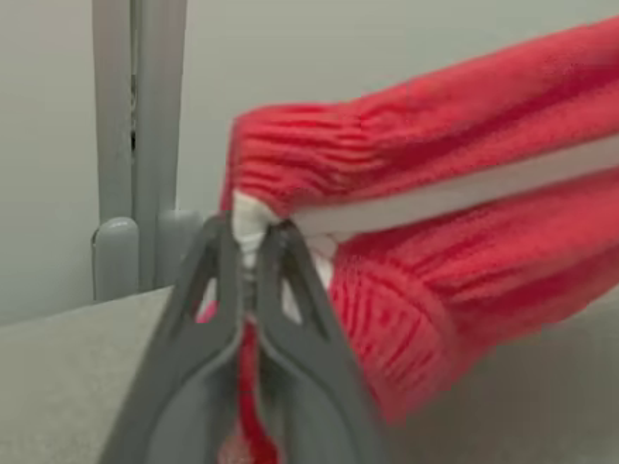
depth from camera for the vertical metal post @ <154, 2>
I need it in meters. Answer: 0.506 meters
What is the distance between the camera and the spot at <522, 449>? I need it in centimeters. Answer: 28.3 centimeters
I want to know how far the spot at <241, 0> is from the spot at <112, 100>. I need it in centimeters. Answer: 13.2 centimeters
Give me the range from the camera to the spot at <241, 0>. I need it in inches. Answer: 21.3 inches
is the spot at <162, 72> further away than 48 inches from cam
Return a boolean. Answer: false
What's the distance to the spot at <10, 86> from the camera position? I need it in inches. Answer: 19.0 inches
